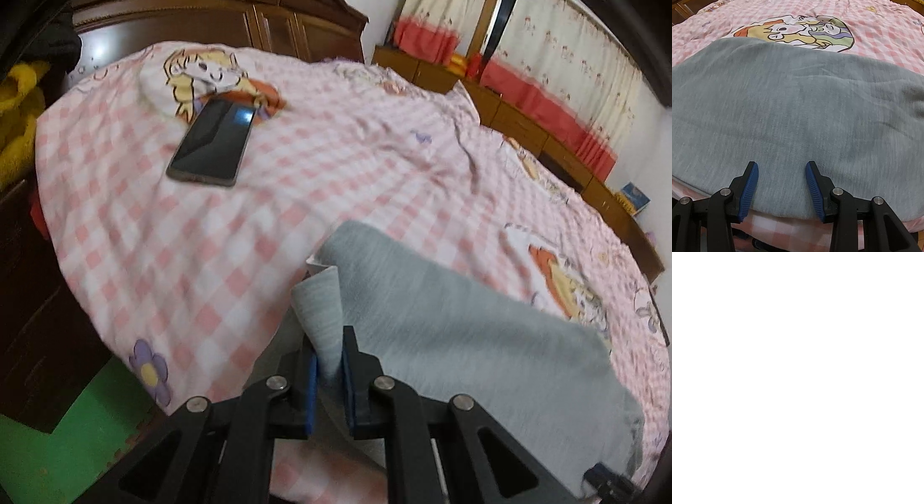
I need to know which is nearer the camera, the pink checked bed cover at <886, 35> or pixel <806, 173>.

pixel <806, 173>

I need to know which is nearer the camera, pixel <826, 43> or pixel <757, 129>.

pixel <757, 129>

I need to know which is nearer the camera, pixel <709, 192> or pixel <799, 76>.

pixel <709, 192>

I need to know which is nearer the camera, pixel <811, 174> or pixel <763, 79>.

pixel <811, 174>

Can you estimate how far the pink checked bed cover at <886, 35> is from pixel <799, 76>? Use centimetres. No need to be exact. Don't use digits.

twenty-nine centimetres

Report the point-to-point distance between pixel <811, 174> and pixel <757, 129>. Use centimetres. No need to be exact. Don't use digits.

seven centimetres

